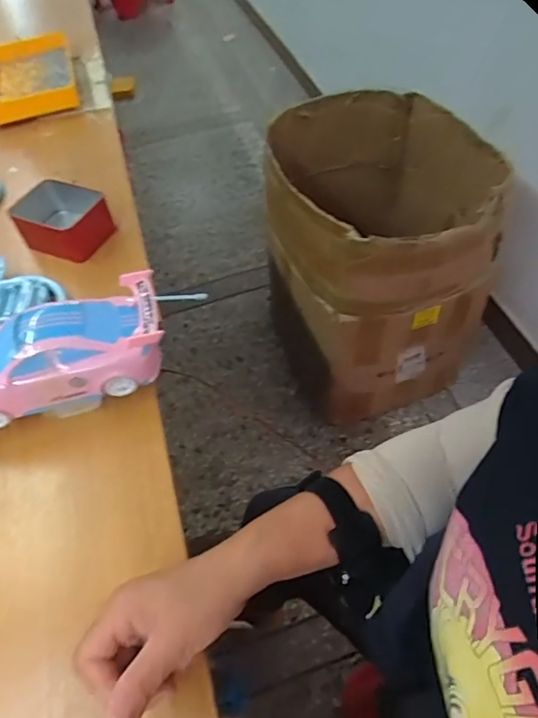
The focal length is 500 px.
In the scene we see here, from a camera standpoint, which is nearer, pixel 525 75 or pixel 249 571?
pixel 249 571

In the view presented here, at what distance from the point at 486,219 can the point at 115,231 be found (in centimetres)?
63.7

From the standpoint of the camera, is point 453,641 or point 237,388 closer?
point 453,641

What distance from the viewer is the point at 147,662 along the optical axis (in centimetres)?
29.3

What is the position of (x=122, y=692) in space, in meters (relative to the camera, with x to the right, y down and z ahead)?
(-0.082, 0.186, 0.283)

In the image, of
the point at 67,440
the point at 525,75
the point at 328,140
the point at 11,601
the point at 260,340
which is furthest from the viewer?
the point at 260,340

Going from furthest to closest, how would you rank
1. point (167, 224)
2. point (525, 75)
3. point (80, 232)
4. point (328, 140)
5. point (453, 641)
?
point (167, 224) > point (328, 140) > point (525, 75) > point (80, 232) > point (453, 641)

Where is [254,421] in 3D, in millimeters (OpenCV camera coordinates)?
(-38, 162, 1307)

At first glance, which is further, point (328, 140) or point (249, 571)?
point (328, 140)

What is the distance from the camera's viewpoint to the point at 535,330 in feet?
3.726

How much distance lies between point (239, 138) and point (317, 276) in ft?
3.423

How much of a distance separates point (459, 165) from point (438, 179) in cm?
8.8

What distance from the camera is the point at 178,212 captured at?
166.4 cm

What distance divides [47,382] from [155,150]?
61.79 inches

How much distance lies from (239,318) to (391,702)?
1167 mm

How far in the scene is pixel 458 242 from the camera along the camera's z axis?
0.876 m

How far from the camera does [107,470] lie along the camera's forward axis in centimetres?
43.8

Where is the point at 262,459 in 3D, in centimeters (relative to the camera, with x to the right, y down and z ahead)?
(-1.7, 25.0, 125.4)

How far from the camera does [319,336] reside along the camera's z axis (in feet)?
3.425

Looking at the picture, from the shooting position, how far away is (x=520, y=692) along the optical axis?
0.717ft

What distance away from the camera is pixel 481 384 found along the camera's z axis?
1.385 meters

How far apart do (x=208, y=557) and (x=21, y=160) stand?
0.658m

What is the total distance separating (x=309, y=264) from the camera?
91.6cm
